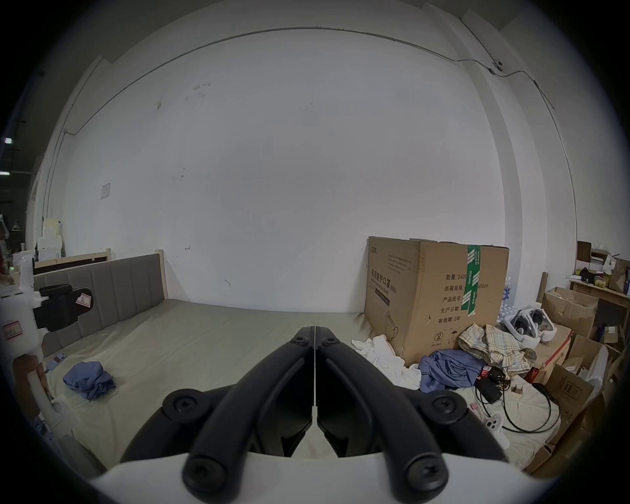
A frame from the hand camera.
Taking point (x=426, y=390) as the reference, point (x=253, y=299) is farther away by 29.8 inches.
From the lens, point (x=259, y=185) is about 43.8 inches away.
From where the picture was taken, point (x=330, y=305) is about 46.6 inches away.
